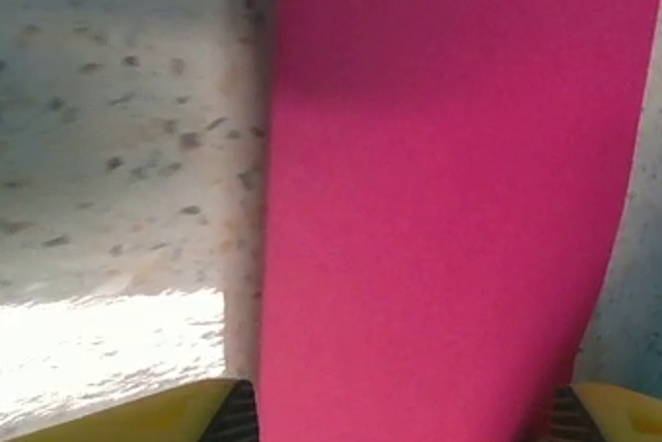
Where does the paper at (452, 158) sit laterally compared with the fingertips? Tell me briefly.

0.4 inches to the right, roughly.

How far in front of the tool tip does the paper at (452, 158) sit along the gripper's axis, ignoring sideways offset? Tell me briefly.

Something like 2.4 inches.

